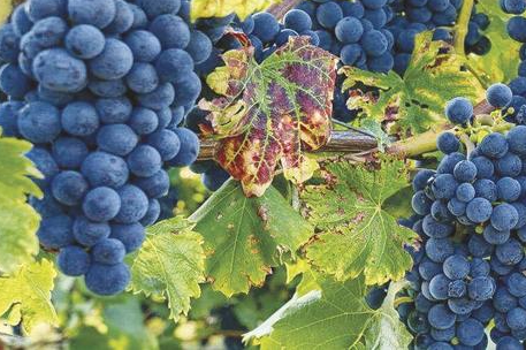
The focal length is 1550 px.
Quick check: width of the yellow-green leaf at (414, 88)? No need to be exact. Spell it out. Seven centimetres.
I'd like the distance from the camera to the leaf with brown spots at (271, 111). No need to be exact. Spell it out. Seventy-five centimetres.
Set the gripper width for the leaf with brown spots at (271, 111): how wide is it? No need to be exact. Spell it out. Seven centimetres.
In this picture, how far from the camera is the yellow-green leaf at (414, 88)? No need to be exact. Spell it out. Eighty-eight centimetres.
